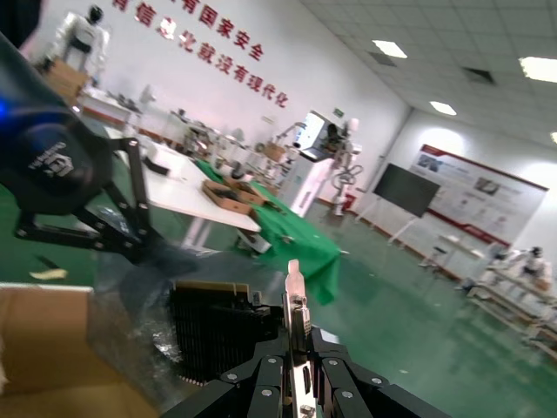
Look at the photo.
The point at column 430, row 47 lies at roughly 5.29 meters from the camera.
The actual distance between the point at column 430, row 47 and the point at column 75, row 47 is close to 5.26 meters.
The picture puts the point at column 316, row 179 at a depth of 3.27 meters.
Along the camera's viewing axis, the point at column 75, row 47 is 4.72 meters out.
Measured in 3D, the distance from the point at column 316, row 179 to the point at column 247, row 246 is 1.03 meters.
The distance from the camera to the point at column 247, row 246 comes out to 3.63 meters.
The distance from the camera to the point at column 542, row 20 comes out to 3.66 meters.
